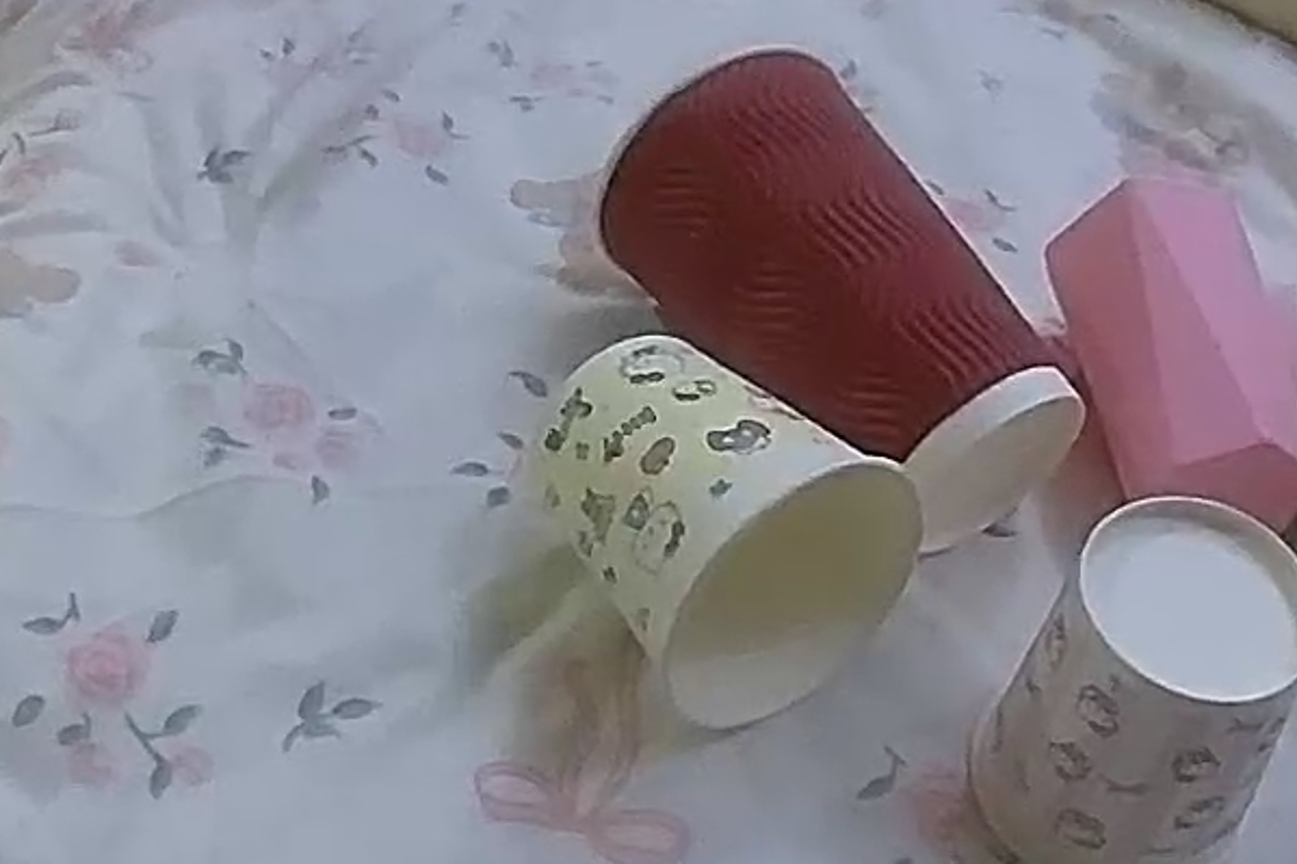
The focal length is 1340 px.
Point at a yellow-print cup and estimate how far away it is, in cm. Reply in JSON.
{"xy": [715, 525], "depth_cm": 26.4}
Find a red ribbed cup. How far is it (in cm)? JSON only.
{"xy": [834, 286], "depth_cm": 33.0}
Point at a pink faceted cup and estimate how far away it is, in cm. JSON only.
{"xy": [1181, 351], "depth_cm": 34.0}
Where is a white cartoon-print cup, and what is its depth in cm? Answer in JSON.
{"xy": [1137, 730], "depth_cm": 25.4}
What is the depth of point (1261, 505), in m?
0.34
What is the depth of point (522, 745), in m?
0.29
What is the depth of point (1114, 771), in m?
0.26
